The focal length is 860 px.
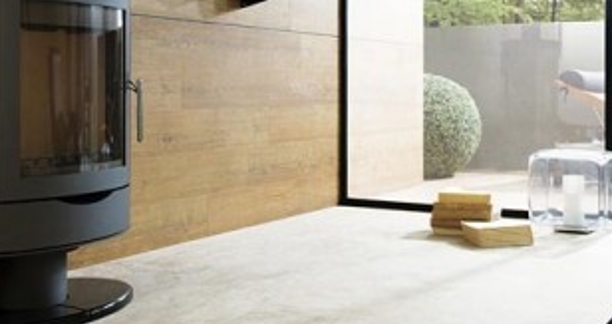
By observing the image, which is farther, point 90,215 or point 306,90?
point 306,90

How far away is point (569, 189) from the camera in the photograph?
3.87m

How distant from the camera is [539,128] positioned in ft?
14.6

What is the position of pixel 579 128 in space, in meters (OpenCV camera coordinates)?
(1.40, -0.17, 4.32)

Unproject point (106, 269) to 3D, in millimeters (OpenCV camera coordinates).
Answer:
(-700, 375, 3128)

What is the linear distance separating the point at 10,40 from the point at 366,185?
9.65 feet

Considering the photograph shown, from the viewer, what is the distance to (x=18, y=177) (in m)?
2.28

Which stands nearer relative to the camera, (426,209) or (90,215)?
(90,215)

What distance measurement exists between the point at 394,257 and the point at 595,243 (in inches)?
35.4

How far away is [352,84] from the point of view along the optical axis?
483 centimetres

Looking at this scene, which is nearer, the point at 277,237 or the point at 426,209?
the point at 277,237

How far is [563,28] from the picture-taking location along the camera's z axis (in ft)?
14.1

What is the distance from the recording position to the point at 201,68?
12.1 feet

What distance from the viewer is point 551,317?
239cm

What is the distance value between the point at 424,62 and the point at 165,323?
2836 mm

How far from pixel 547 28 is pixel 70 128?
2.76 metres

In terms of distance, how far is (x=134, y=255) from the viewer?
337 centimetres

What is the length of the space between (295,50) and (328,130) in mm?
550

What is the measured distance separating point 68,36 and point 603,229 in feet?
8.35

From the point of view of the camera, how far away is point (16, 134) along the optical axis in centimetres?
228

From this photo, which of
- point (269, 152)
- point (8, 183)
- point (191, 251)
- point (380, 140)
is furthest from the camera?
point (380, 140)

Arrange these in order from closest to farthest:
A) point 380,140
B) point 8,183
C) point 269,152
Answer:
point 8,183
point 269,152
point 380,140

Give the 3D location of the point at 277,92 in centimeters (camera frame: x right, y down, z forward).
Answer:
(-14, -34, 425)
